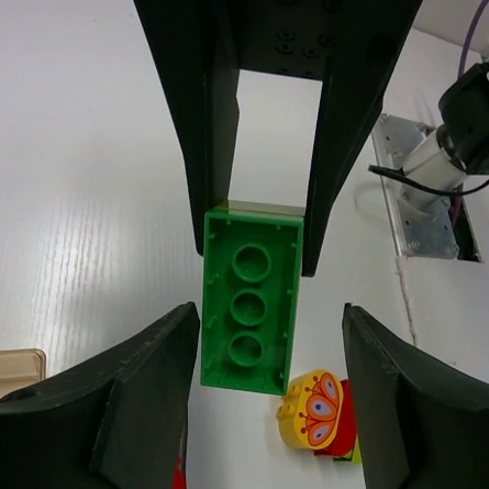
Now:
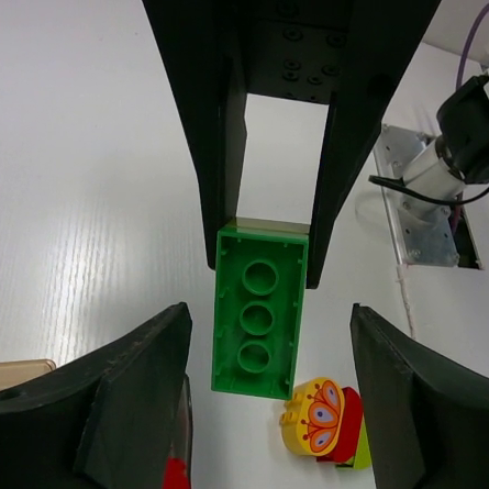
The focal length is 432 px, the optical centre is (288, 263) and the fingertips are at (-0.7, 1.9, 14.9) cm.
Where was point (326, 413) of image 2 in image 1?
[325, 406]
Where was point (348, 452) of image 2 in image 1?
[347, 445]
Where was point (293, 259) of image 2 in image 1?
[287, 243]
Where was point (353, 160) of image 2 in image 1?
[352, 135]
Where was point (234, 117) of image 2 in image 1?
[224, 92]
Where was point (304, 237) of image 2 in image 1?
[299, 219]
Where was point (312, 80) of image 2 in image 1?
[308, 53]
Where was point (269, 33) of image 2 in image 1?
[262, 1]
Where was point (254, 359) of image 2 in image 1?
[246, 352]
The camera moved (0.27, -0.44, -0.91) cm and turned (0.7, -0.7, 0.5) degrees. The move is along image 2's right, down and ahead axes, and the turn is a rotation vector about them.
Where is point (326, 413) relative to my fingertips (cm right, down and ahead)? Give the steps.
Same point in image 1: (325, 406)
Lens distortion: small
Corrected for the turn = (325, 406) rotated by (-0.7, 0.7, -0.5) degrees = (332, 412)
Shift in x = 332 - 326 = 6 px, too small to triangulate
Depth by eye: about 35.8 cm
Right of the camera = (x - centre x) * depth / focal length = (326 - 288) * 35.8 / 432 = 3.1 cm
Down from the camera = (y - centre y) * depth / focal length = (413 - 263) * 35.8 / 432 = 12.4 cm
Offset = (right, down, depth) - fingertips = (3.1, 12.4, 35.8) - (-0.7, 1.9, 14.9) = (3.8, 10.5, 20.9) cm
Between the fingers? no
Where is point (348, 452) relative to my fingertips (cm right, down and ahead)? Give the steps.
Same point in image 1: (347, 445)
Lens distortion: small
Corrected for the turn = (347, 445) rotated by (-0.7, 0.7, -0.5) degrees = (354, 451)
Shift in x = 354 - 348 = 6 px, too small to triangulate
Depth by eye: about 35.3 cm
Right of the camera: about 4.9 cm
Down from the camera: about 15.6 cm
Offset = (right, down, depth) - fingertips = (4.9, 15.6, 35.3) - (-0.7, 1.9, 14.9) = (5.6, 13.7, 20.4) cm
Between the fingers? no
